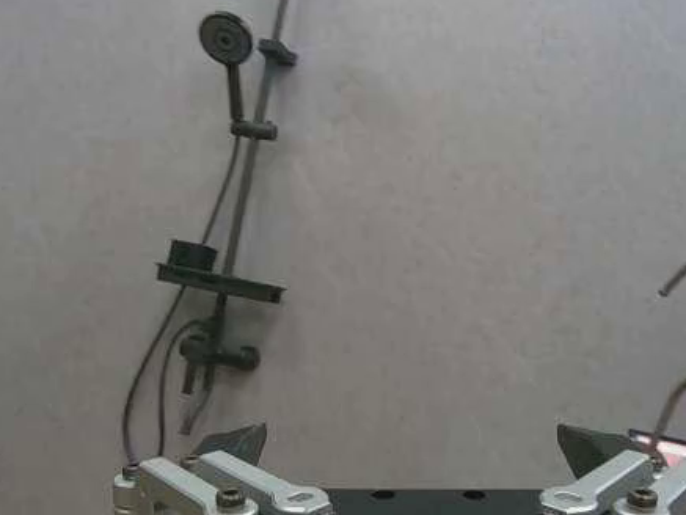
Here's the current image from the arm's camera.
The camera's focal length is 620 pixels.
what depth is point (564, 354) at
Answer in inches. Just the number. 51.0
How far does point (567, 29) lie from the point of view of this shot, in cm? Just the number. 136.8
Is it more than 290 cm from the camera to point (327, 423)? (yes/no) no
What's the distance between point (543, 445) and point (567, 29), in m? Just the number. 0.925
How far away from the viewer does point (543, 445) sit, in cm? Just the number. 128.6
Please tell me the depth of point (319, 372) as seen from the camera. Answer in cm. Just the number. 143.9
